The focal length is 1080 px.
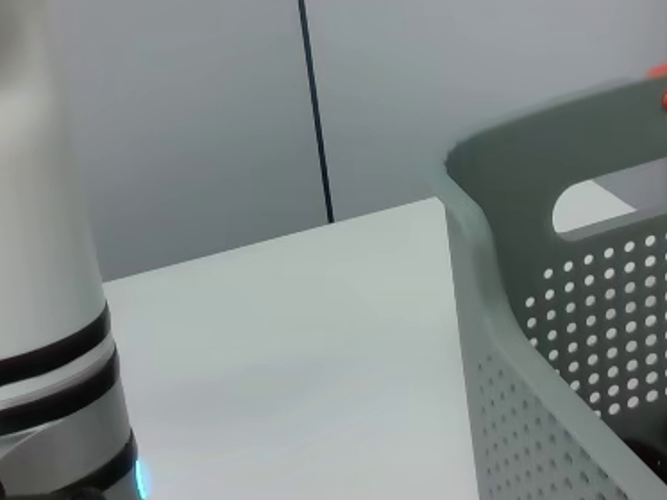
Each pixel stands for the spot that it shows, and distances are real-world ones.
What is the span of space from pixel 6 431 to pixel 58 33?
21.82 inches

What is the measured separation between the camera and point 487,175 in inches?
17.21

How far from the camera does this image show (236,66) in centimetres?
85.0

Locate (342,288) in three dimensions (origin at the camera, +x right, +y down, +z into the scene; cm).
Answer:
(0.6, 2.5, 71.4)

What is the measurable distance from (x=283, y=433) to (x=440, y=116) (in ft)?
1.296

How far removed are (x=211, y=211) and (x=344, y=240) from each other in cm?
17.0

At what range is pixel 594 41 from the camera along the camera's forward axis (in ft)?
2.894

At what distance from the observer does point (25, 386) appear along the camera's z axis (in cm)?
29.6

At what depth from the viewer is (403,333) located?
660 millimetres

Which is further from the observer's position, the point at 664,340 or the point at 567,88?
the point at 567,88

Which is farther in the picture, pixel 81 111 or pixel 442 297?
pixel 81 111

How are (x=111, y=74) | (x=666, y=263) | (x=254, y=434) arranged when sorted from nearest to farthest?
1. (x=666, y=263)
2. (x=254, y=434)
3. (x=111, y=74)

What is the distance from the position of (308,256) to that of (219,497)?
24.7cm

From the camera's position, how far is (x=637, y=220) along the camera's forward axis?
18.80 inches

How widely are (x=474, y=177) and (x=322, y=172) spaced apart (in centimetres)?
48.7

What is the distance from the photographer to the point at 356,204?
93.2 cm

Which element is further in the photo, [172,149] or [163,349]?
[172,149]

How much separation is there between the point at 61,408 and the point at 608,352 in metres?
0.284

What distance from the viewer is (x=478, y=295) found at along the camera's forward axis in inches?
14.68

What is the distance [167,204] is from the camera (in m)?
0.886

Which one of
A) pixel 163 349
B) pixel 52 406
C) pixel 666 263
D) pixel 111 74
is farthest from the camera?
pixel 111 74

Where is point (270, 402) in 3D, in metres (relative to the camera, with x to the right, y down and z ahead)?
(-0.036, 0.087, 0.614)

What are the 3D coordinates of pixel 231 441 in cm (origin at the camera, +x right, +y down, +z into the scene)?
(-5.5, 10.4, 58.7)
